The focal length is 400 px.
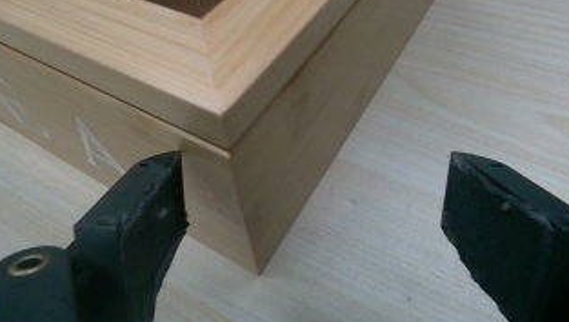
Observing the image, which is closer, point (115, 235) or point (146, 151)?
point (115, 235)

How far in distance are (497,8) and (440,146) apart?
123 mm

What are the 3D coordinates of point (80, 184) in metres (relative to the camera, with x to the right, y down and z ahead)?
(-0.090, 0.010, 0.173)

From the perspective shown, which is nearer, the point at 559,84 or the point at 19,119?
the point at 19,119

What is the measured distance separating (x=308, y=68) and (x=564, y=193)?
0.127 metres

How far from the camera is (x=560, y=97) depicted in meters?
0.195

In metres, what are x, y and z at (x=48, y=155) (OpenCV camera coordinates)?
(-0.111, -0.003, 0.183)

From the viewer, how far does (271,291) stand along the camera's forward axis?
143 millimetres

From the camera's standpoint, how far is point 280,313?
138mm

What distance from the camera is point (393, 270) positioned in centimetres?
14.6

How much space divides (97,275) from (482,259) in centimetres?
7.4

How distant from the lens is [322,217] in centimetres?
16.0

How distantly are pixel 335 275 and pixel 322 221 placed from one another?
0.022m

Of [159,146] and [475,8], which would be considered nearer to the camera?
[159,146]

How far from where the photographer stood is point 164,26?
95 mm

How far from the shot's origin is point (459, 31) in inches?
8.96

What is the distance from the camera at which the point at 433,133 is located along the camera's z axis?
0.183 metres

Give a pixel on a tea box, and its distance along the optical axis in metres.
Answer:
(168, 50), 0.093 metres
